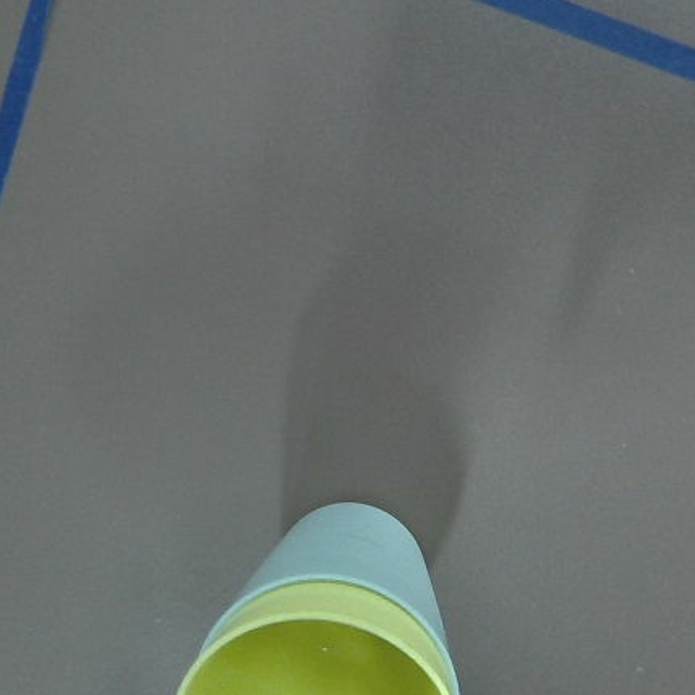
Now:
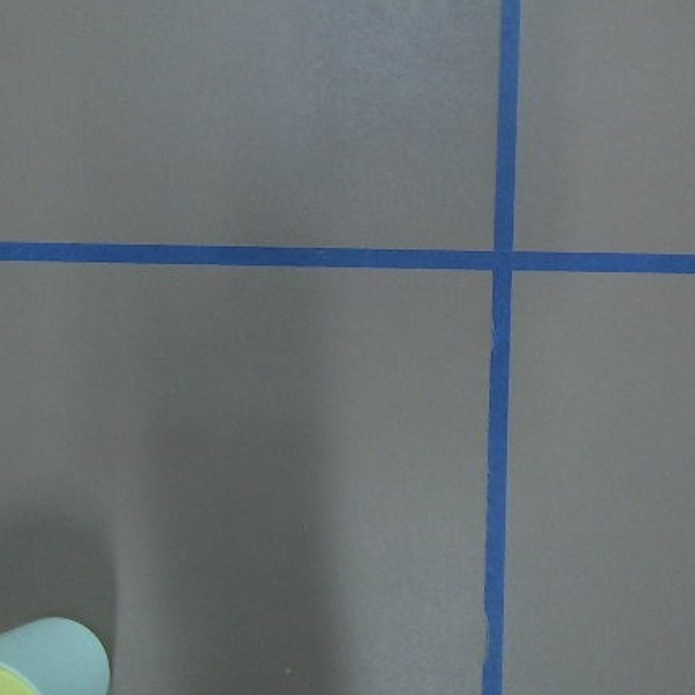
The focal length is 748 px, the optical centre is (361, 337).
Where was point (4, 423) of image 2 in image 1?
[383, 233]
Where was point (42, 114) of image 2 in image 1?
out of view
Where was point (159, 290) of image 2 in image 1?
[670, 119]
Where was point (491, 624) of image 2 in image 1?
out of view
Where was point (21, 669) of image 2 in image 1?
[418, 615]
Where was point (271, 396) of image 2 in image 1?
out of view
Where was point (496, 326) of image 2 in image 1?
out of view
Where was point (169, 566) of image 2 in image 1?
[536, 492]
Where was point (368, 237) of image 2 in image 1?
out of view
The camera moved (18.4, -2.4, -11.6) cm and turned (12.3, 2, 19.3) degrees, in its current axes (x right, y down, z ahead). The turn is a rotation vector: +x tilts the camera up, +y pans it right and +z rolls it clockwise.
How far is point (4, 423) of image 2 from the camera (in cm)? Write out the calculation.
Same point in image 1: (383, 233)
Lens distortion: small
Without the rotation = (383, 233) rotated by (-12.3, -2, -19.3) degrees = (349, 394)
Shift in x = 349 - 4 = 345 px
Pixels from centre = 349 - 361 = -12 px
Depth = (focal length * move right - pixels from centre * move ahead) / shift = (748 * 18.4 - (-12) * (-11.6)) / 345 = (13763.2 - 139.2) / 345 = 13624 / 345 = 39.5 cm
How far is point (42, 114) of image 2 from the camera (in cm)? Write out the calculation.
Same point in image 1: out of view, so can't triangulate
Depth ≈ 39.9 cm
